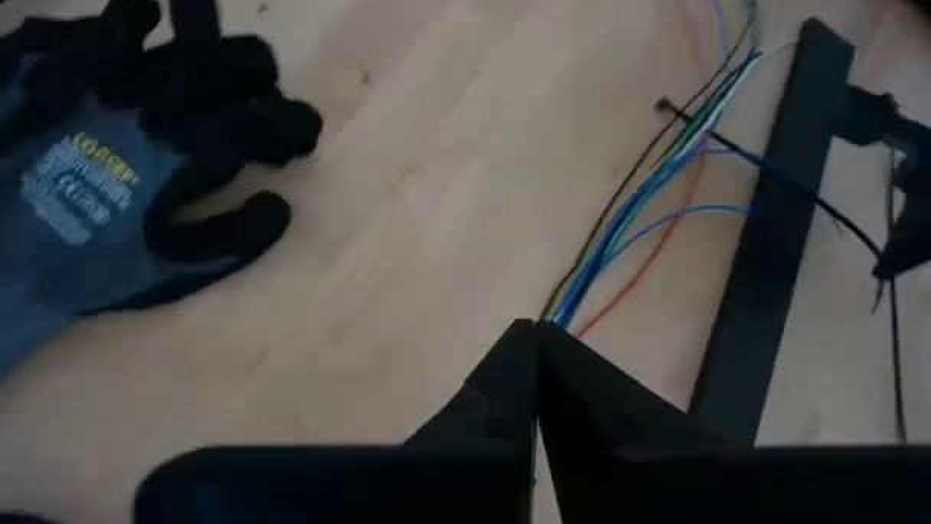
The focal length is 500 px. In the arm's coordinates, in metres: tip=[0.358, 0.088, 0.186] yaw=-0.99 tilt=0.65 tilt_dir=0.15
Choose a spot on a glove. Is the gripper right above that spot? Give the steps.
Glove: at (178, 112)
Where the gripper would land: (414, 360)
Offset right in the image: about -0.118 m
Offset up in the image: about 0.107 m
Image right, in the arm's axes = (cos(yaw), sin(yaw)) = (cos(-0.99), sin(-0.99)) = (0.549, -0.836)
Image up, in the arm's axes = (-sin(yaw), cos(yaw)) = (0.836, 0.549)
Move = offset right * image right + offset up * image up = -0.118 * (0.549, -0.836) + 0.107 * (0.836, 0.549) = (0.025, 0.157) m
Goal = tip + move = (0.358, 0.088) + (0.025, 0.157) = (0.383, 0.245) m
Length of the move = sqrt(0.025^2 + 0.157^2) = 0.159 m
Lined up (within 0.02 m)? 0.159 >= 0.02, so no
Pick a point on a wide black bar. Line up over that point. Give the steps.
Wide black bar: at (751, 322)
Where the gripper would land: (414, 360)
Offset right in the image: about 0.237 m
Offset up in the image: about 0.025 m
Image right, in the arm's axes = (cos(yaw), sin(yaw)) = (cos(-0.99), sin(-0.99)) = (0.549, -0.836)
Image up, in the arm's axes = (-sin(yaw), cos(yaw)) = (0.836, 0.549)
Move = offset right * image right + offset up * image up = 0.237 * (0.549, -0.836) + 0.025 * (0.836, 0.549) = (0.151, -0.184) m
Goal = tip + move = (0.358, 0.088) + (0.151, -0.184) = (0.509, -0.096) m
Length of the move = sqrt(0.151^2 + (-0.184)^2) = 0.238 m
Lined up already (within 0.02 m)? 0.238 >= 0.02, so no
